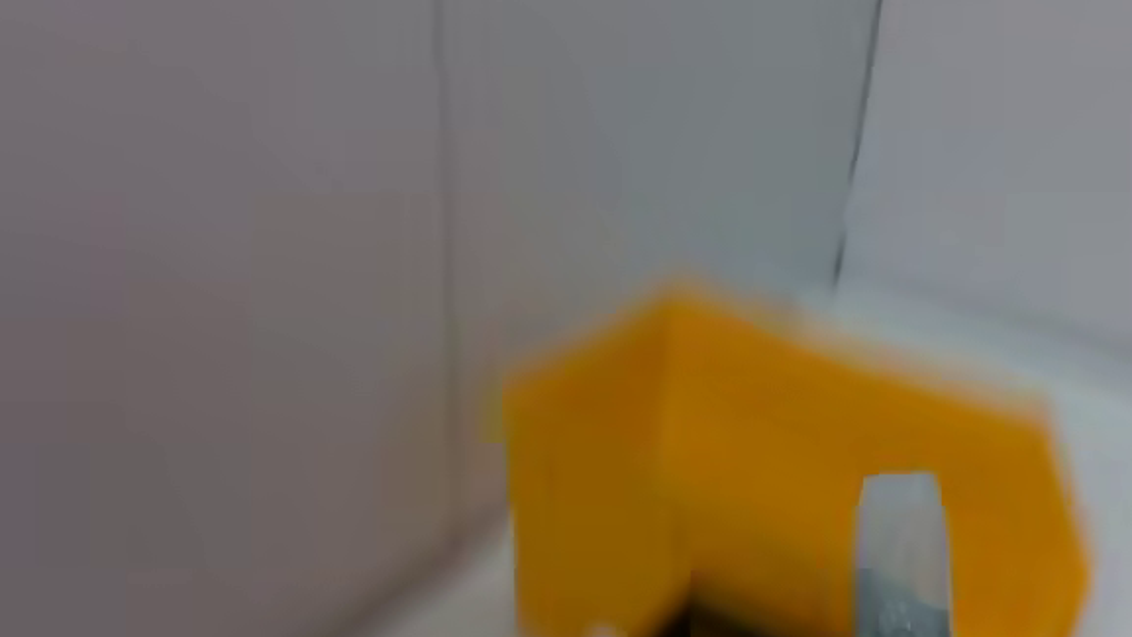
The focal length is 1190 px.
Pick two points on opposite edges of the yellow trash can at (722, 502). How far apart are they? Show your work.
Physical span ~ 24.1 cm
Edges: (507, 422), (1071, 633)
Apparent span = sqrt((1071 - 507)**2 + (633 - 422)**2) = 602 px
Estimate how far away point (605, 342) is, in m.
0.53
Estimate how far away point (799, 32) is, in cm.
70.8
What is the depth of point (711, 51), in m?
0.64
